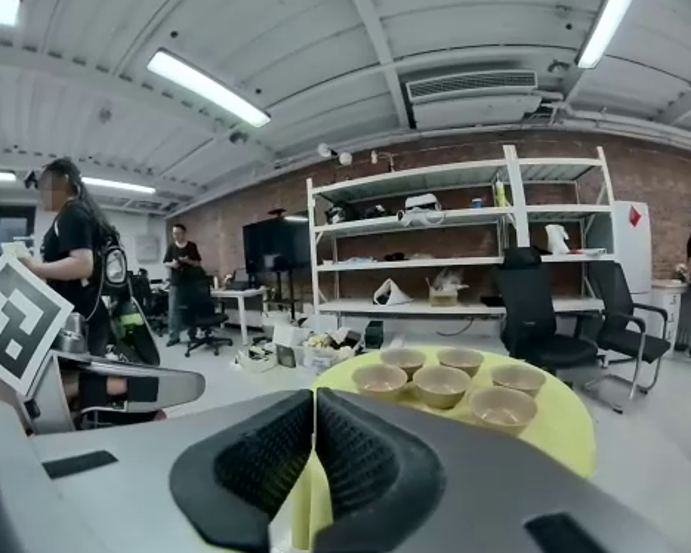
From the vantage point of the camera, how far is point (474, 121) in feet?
7.366

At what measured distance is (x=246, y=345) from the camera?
290.6 centimetres

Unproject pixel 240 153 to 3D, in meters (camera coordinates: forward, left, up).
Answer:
(3.100, 1.636, 2.010)

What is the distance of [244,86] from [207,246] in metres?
3.195

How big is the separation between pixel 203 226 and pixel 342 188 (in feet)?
11.164

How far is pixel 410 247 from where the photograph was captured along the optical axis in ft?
9.028

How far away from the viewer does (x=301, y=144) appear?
3181 millimetres

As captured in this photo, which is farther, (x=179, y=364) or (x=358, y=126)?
(x=358, y=126)

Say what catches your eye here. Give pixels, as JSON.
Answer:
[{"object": "red-brown brick back wall", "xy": [665, 178]}]

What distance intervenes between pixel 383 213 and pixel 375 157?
1.943 feet

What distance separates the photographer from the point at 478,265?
2451 mm

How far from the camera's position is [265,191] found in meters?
3.474

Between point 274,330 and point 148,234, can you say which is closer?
point 274,330

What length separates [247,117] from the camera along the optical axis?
6.001 feet

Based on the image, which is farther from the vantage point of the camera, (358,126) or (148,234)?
(148,234)

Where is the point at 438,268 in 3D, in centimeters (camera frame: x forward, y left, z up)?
(264.4, -112.1, 9.9)

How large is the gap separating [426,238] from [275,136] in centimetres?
254.8

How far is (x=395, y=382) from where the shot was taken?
48.8cm
